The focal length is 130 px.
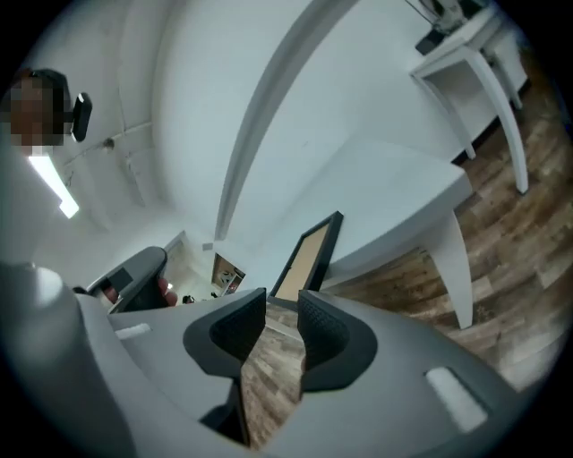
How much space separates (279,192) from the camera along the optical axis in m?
1.30

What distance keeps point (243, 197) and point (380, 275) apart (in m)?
1.50

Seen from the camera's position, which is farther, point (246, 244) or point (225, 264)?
point (225, 264)

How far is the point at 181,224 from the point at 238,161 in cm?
195.5

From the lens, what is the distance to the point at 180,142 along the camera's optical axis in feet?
3.70

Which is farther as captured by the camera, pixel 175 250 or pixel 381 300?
pixel 175 250

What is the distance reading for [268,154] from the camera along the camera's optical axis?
3.514 ft

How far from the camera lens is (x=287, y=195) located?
1.29 metres

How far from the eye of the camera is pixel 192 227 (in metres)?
2.31

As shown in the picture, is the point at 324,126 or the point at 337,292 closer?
the point at 324,126

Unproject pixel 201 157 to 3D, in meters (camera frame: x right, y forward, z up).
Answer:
(-0.865, 1.178, 0.704)

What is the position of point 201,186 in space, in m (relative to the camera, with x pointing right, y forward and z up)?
(-1.025, 1.465, 0.483)

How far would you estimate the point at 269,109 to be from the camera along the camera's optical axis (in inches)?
32.20

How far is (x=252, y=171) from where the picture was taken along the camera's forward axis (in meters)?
1.24

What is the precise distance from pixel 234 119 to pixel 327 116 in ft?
2.24

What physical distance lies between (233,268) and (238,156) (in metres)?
3.08

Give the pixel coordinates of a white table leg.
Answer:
(461, 267)

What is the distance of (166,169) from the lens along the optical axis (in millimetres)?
1510
